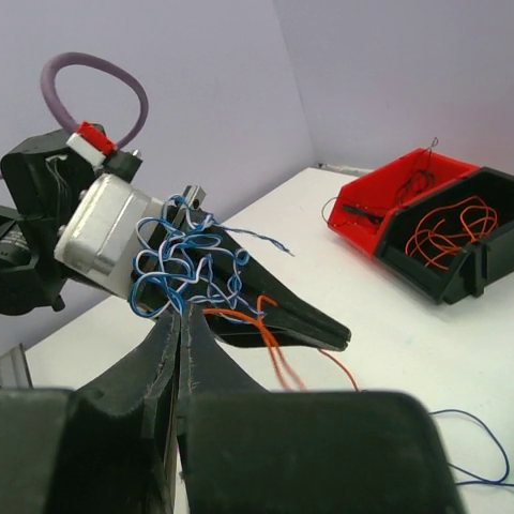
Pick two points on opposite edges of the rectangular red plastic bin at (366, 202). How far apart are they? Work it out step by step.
Real size ≈ 18.4 cm
Edge pixels: (341, 236), (438, 154)
Size in the image = √((438 − 341)² + (236 − 154)²) = 127 px
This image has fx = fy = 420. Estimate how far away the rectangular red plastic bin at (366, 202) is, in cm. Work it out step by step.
Depth = focal length × real size ÷ size in the image = 420 × 18.4 ÷ 127 = 60.9 cm
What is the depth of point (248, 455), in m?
0.031
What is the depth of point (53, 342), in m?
0.753
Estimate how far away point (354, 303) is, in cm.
55.2
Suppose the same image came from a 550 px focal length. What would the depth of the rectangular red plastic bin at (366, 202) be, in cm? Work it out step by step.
Depth = focal length × real size ÷ size in the image = 550 × 18.4 ÷ 127 = 79.7 cm
